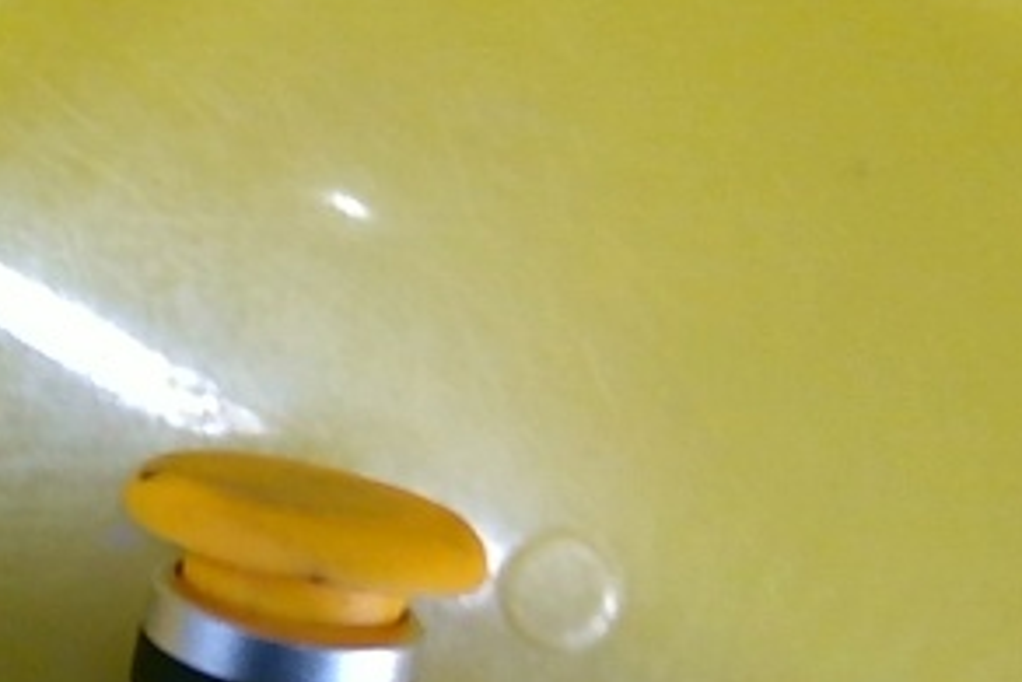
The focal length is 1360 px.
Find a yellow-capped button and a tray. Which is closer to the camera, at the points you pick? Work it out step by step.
Yellow-capped button: at (302, 550), depth ≈ 13.0 cm
Tray: at (491, 15), depth ≈ 18.3 cm
Compare the depths: 13.0 < 18.3
Closer: yellow-capped button
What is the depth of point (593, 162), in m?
0.183
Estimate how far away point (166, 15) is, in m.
0.177
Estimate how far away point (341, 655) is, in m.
0.129
